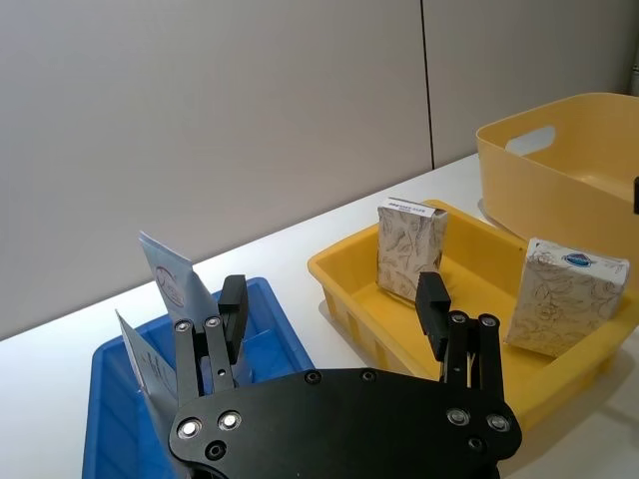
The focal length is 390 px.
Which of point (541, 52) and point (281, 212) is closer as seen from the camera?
point (281, 212)

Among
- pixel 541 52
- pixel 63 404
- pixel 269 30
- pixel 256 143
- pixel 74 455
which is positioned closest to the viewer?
pixel 74 455

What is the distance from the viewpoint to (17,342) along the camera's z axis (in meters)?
0.493

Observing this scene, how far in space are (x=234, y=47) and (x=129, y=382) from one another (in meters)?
0.401

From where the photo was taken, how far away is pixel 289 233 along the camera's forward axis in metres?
0.622

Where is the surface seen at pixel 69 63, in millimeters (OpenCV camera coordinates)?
(-261, -186, 407)

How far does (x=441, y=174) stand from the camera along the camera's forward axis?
0.713 m

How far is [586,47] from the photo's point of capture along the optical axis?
0.711 metres

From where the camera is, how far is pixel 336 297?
14.80 inches

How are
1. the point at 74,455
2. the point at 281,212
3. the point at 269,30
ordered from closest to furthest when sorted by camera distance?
the point at 74,455 → the point at 269,30 → the point at 281,212

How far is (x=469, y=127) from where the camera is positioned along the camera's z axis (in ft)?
2.312

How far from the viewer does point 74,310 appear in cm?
52.2

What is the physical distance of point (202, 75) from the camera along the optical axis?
1.557ft

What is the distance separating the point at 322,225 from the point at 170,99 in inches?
11.25

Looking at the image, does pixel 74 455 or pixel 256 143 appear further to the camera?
pixel 256 143

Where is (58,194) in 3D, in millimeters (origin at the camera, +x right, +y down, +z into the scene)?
(-302, -54, 452)

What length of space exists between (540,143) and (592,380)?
1.699ft

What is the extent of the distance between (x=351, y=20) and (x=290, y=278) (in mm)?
357

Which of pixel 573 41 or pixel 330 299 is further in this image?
pixel 573 41

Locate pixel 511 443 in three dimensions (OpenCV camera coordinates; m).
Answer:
(0.051, 0.054, 0.103)

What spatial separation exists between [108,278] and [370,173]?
1.406 ft

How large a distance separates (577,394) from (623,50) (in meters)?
0.752

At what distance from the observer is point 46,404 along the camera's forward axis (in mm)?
413
